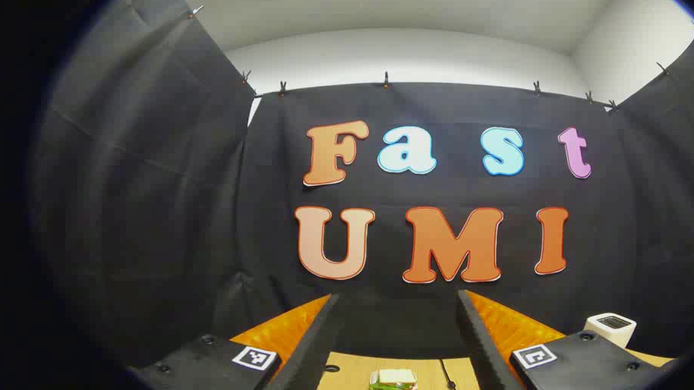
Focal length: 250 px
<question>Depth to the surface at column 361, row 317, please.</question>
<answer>Roughly 0.810 meters from the viewpoint.</answer>
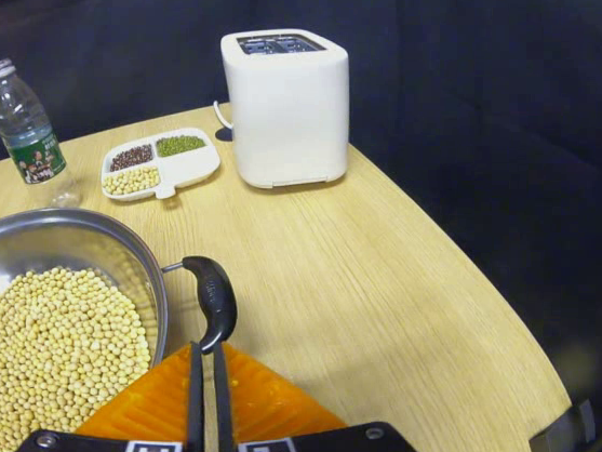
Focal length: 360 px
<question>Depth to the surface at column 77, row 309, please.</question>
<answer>Roughly 0.239 meters from the viewpoint.</answer>
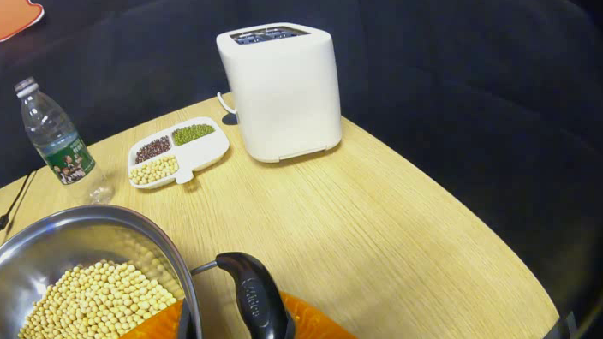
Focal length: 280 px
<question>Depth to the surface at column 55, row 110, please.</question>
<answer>Roughly 0.227 meters from the viewpoint.</answer>
